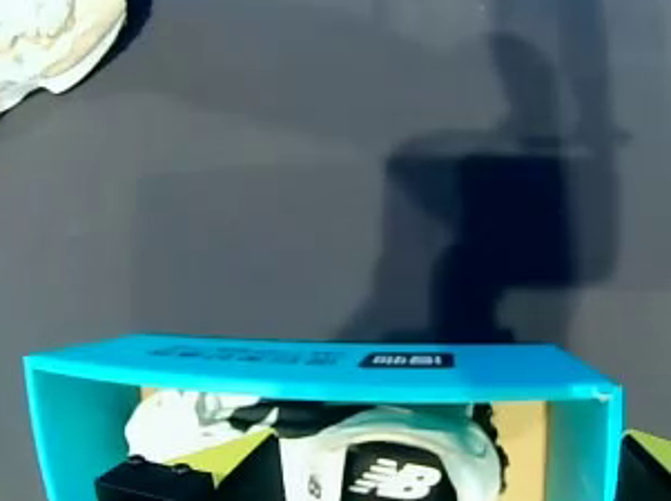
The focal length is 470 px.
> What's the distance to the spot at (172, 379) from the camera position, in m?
That's 0.244 m.
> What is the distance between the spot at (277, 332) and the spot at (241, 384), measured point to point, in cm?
About 14.4 cm, straight-line.
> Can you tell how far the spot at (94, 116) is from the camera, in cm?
The spot at (94, 116) sits about 44.2 cm away.
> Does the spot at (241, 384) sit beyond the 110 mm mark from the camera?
Yes
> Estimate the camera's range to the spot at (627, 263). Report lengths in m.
The camera is 0.318 m from the spot at (627, 263).
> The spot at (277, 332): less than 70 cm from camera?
Yes
